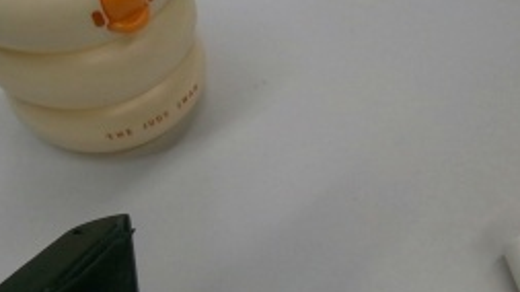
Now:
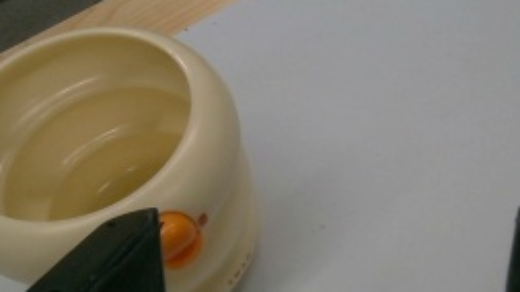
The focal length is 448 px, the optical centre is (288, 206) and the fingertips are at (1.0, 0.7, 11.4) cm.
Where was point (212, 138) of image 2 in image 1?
out of view
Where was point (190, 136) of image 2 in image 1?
out of view
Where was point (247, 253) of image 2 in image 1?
[194, 84]
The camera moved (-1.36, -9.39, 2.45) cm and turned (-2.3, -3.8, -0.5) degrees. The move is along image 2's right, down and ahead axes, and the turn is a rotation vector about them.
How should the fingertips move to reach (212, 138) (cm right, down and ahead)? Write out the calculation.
Same point in image 1: out of view, so can't triangulate
Depth: about 14.4 cm
Right of the camera = (x - centre x) * depth / focal length = (212 - 288) * 14.4 / 448 = -2.4 cm
Down from the camera = (y - centre y) * depth / focal length = (138 - 206) * 14.4 / 448 = -2.2 cm
Offset = (right, down, depth) - fingertips = (-2.4, -2.2, 14.4) - (1.0, 0.7, 11.4) = (-3.4, -2.9, 3.0) cm
Between the fingers? no
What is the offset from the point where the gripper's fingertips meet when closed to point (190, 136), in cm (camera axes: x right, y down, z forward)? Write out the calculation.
Same point in image 1: out of view, so can't triangulate
Depth: about 14.2 cm
Right of the camera = (x - centre x) * depth / focal length = (190 - 288) * 14.2 / 448 = -3.1 cm
Down from the camera = (y - centre y) * depth / focal length = (136 - 206) * 14.2 / 448 = -2.2 cm
Offset = (right, down, depth) - fingertips = (-3.1, -2.2, 14.2) - (1.0, 0.7, 11.4) = (-4.1, -2.9, 2.8) cm
Between the fingers? no
